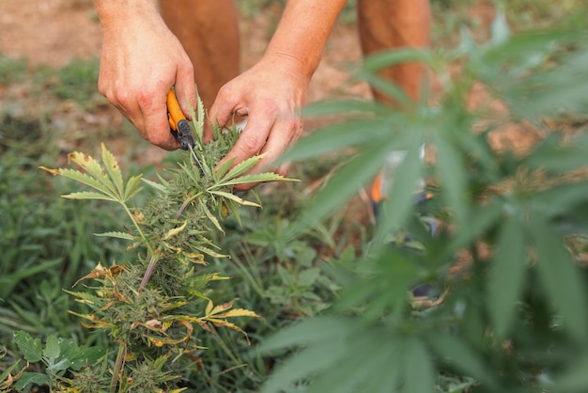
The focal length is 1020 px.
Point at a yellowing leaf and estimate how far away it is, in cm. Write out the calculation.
Position in the image: (239, 313)
Opposite edges: (216, 315), (260, 316)
Apparent size = √((260 - 216)² + (316 - 315)²) = 44 px
Real size ≈ 5.2 cm
Distance from the camera = focal length · real size / apparent size = 1020 · 5.2 / 44 = 120.5 cm
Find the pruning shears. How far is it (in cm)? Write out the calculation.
Position in the image: (180, 126)
Opposite edges: (167, 92), (202, 173)
Apparent size = √((202 - 167)² + (173 - 92)²) = 88 px
Real size ≈ 11.1 cm
Distance from the camera = focal length · real size / apparent size = 1020 · 11.1 / 88 = 128.7 cm
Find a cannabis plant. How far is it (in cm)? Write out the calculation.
Position in the image: (162, 263)
Opposite edges: (122, 390), (201, 102)
Apparent size = √((201 - 122)² + (390 - 102)²) = 299 px
Real size ≈ 34.0 cm
Distance from the camera = focal length · real size / apparent size = 1020 · 34.0 / 299 = 116.0 cm
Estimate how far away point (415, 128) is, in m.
0.80
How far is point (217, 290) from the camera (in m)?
1.55
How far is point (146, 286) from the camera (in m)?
1.16
